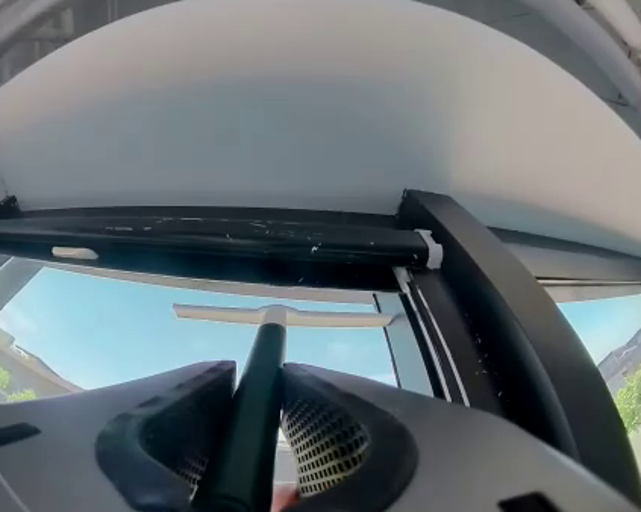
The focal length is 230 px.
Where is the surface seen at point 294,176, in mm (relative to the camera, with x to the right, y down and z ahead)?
(-35, -116, 324)

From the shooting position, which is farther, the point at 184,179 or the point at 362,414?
the point at 184,179

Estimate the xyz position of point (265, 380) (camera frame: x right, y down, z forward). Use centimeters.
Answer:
(-2.4, 6.1, 10.1)

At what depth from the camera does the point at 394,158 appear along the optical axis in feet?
1.050

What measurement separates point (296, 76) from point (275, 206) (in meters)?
0.188

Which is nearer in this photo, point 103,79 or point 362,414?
point 362,414

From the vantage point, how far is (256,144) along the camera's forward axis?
0.288 m

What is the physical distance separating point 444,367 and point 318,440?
139 mm

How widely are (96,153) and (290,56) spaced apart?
1.141 feet

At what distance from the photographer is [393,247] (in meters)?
0.239

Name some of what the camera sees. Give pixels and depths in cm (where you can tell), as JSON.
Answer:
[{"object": "dark handle", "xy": [247, 450], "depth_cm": 6.7}, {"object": "pale blade", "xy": [279, 315]}]

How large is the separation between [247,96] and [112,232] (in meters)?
0.241

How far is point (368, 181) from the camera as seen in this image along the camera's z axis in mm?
339

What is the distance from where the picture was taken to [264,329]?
139 millimetres

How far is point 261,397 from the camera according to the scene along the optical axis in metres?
0.093

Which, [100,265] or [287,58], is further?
[287,58]

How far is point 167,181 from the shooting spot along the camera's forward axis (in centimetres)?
30.0

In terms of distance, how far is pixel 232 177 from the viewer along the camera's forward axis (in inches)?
12.34
